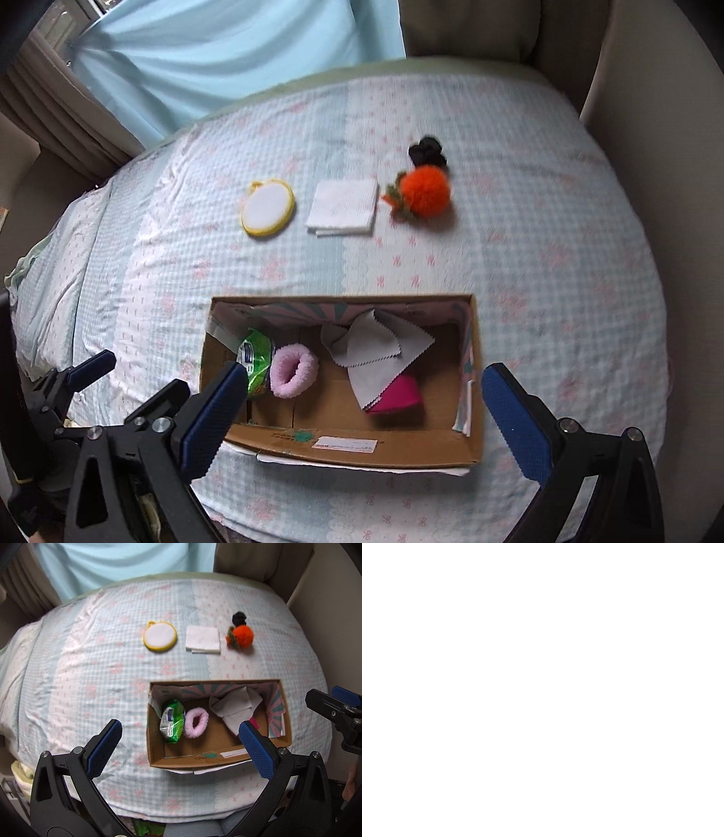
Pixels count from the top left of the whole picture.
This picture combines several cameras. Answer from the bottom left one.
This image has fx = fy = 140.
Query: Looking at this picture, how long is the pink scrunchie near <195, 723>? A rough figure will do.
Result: 7 cm
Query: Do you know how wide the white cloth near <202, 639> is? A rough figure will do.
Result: 11 cm
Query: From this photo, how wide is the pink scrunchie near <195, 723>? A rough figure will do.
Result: 5 cm
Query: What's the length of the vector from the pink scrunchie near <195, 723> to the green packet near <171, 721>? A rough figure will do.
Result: 6 cm
